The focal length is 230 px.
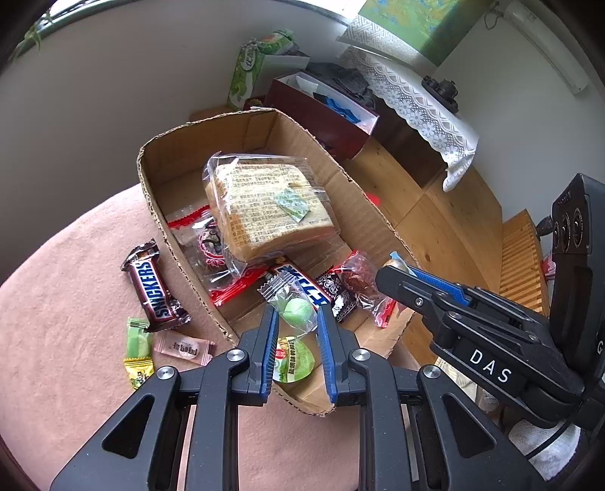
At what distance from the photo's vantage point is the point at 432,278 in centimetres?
14.3

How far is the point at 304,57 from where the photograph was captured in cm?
55.3

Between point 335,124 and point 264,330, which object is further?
point 335,124

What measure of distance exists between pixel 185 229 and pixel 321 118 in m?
0.523

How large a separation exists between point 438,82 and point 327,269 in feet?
3.924

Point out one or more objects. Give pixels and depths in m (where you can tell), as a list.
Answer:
- pink wrapped sweet (183, 346): 0.164 m
- blue chocolate bar (302, 283): 0.195 m
- green-lidded cup (295, 358): 0.171 m
- clear crinkled wrapper (295, 308)
- table (67, 378)
- open brown cardboard box (177, 241)

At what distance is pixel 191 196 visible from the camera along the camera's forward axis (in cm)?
21.7

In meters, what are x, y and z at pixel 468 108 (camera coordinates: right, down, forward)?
(1.492, -1.245, 1.336)

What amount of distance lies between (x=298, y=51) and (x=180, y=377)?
2.788ft

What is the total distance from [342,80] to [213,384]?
3.127 ft

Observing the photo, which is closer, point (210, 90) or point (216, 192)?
point (216, 192)

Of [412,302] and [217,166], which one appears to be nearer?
[412,302]

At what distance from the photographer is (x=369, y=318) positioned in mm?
225

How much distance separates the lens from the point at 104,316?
145 millimetres

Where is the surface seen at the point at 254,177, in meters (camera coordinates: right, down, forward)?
(-0.034, -0.059, 0.177)

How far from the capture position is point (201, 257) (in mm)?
176

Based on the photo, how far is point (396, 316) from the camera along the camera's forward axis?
19.7cm

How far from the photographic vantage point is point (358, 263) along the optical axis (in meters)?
0.211
